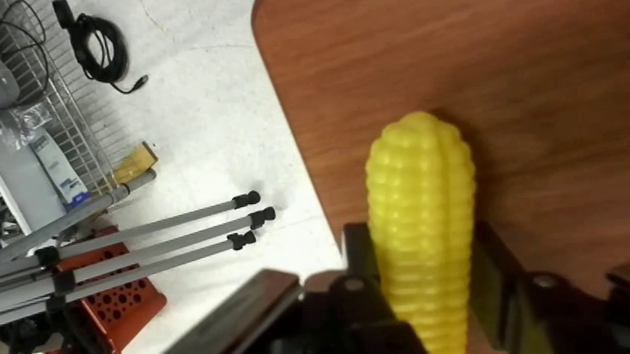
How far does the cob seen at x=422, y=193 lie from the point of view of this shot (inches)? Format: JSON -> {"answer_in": 5.8}
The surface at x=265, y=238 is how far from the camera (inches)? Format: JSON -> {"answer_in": 48.2}
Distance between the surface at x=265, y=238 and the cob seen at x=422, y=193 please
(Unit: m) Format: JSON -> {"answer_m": 1.094}
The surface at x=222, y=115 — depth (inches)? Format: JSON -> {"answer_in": 44.9}
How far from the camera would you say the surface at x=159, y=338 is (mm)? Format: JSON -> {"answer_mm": 1517}
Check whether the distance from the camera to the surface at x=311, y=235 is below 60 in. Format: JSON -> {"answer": true}
